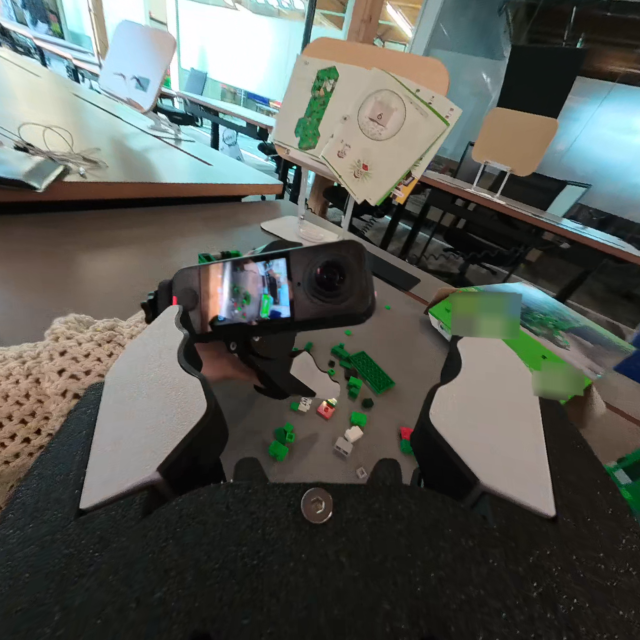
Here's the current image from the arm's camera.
Query: Depth of the instruction booklet at pixel (363, 121) from the viewer, in mm? Roughly is fine.
Result: Looks like 489 mm.
Query: How far would I have to move to get from the instruction booklet at pixel (363, 121) to the green lego box at pixel (540, 332) in a straight line, in mm? Roughly is fine.
Result: 472 mm
Query: Measure the spot at (542, 274) to the spot at (182, 12), straight line. Give it in mm. Roughly is fine.
Result: It's about 7025 mm.
Query: how much deeper in the frame is the spot at (347, 161) than the green lego box at pixel (540, 332)
Give it in mm. Roughly is fine.
Result: Looks like 71 mm.
